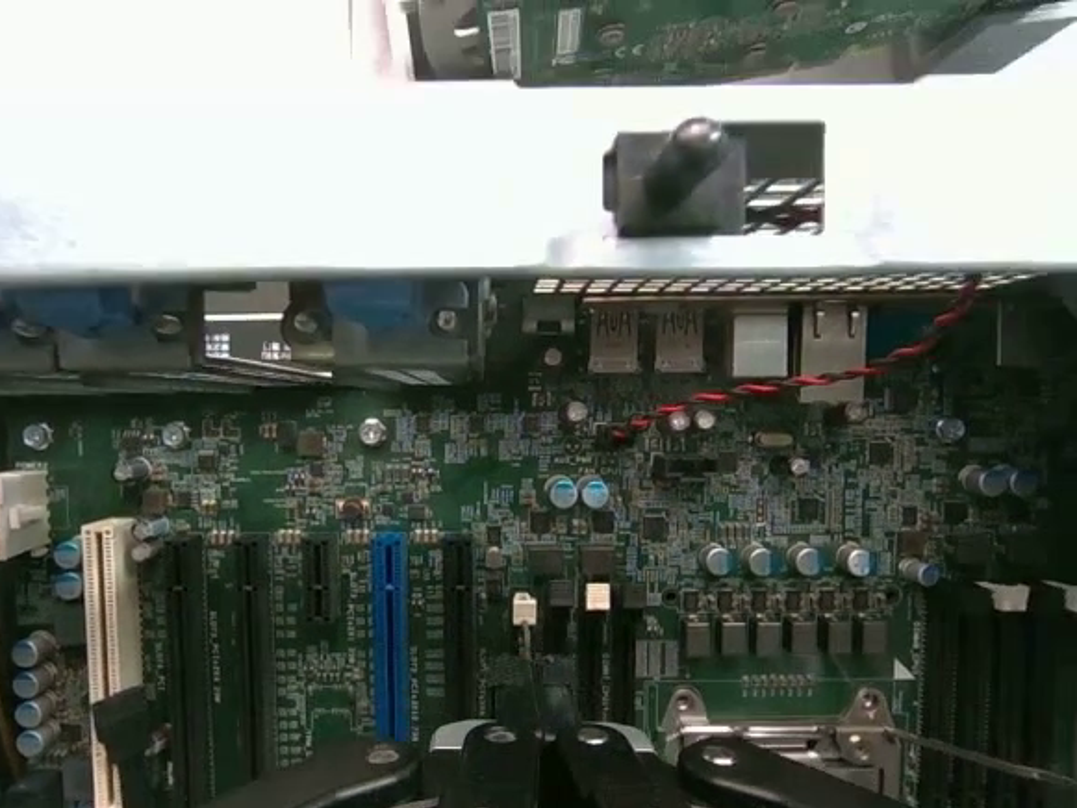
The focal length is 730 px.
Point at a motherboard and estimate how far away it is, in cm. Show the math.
Location: (345, 560)
Endpoints: (27, 566), (1045, 559)
Apparent size = √((1045 - 27)² + (566 - 559)²) = 1018 px
True size ≈ 31.1 cm
Distance from the camera = focal length × true size / apparent size = 730 × 31.1 / 1018 = 22.3 cm
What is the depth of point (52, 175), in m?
0.07
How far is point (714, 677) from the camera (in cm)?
22.4
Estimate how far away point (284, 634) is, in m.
0.23
